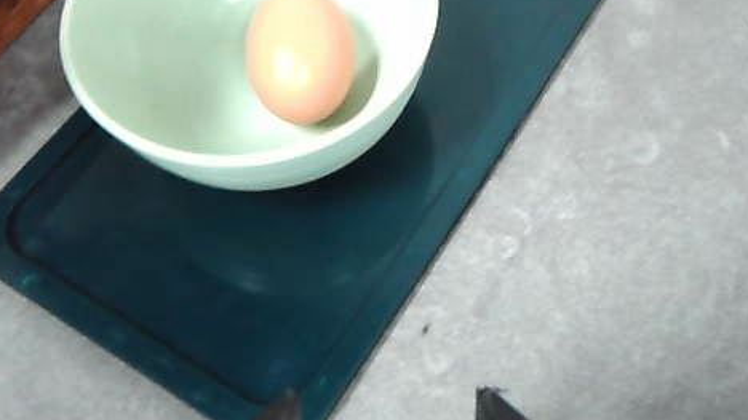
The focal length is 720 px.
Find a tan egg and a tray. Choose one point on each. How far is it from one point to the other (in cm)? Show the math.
Tan egg: at (302, 51), depth ≈ 27.7 cm
Tray: at (339, 261), depth ≈ 27.9 cm
Offset across the image ≈ 8.2 cm
Depth offset = 27.9 - 27.7 = 0.2 cm
Total distance = sqrt(offset across the image^2 + depth offset^2) = sqrt(8.2^2 + 0.2^2) = 8.2 cm
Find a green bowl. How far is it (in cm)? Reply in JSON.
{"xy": [163, 29], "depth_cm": 29.6}
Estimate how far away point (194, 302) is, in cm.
27.5
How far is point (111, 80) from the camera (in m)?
0.269
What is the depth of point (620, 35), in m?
0.319
